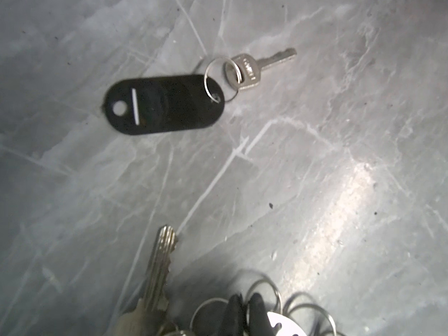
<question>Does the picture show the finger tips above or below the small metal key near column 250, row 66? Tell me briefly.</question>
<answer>In the picture, the finger tips are below the small metal key near column 250, row 66.</answer>
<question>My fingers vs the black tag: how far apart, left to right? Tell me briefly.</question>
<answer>3.3 centimeters left.</answer>
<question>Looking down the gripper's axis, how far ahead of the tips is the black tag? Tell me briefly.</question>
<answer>Still 4.2 centimeters.</answer>
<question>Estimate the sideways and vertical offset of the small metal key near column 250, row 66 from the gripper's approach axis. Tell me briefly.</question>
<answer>Go 0.3 centimeters right and 7.8 centimeters up.</answer>
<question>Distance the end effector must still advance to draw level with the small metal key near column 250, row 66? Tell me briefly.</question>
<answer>5.7 centimeters.</answer>
